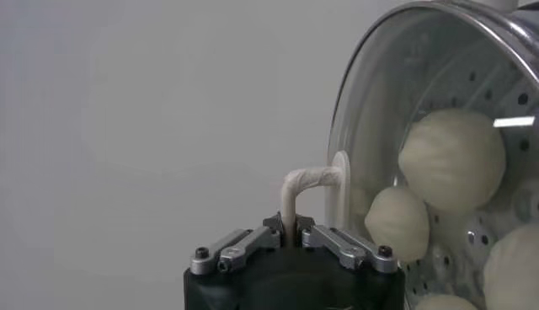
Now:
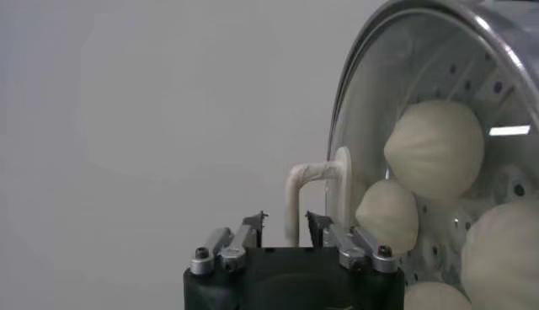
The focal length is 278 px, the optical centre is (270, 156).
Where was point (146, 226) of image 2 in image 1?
[147, 225]
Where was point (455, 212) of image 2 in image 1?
[470, 224]
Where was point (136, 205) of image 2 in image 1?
[137, 204]
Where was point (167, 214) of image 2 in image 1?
[168, 213]
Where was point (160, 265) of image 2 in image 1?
[161, 265]
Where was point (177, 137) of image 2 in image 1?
[179, 136]
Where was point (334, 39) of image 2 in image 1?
[341, 36]
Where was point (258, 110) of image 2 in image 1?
[261, 109]
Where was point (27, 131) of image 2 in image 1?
[26, 128]
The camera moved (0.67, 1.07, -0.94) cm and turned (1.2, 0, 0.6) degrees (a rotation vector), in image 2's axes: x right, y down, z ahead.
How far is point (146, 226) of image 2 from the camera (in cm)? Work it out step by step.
Match in image 1: (147, 225)
Lens distortion: small
Corrected for the turn = (147, 225) rotated by (-1.2, 0, -0.6) degrees = (147, 233)
Parallax in y = 233 - 226 = 7 px, too small to triangulate
Estimated depth ≈ 54.3 cm
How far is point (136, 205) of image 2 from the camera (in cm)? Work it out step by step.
Match in image 1: (137, 204)
Lens distortion: small
Corrected for the turn = (137, 204) rotated by (-1.2, 0, -0.6) degrees = (137, 211)
Parallax in y = 211 - 205 = 6 px, too small to triangulate
Estimated depth ≈ 53.9 cm
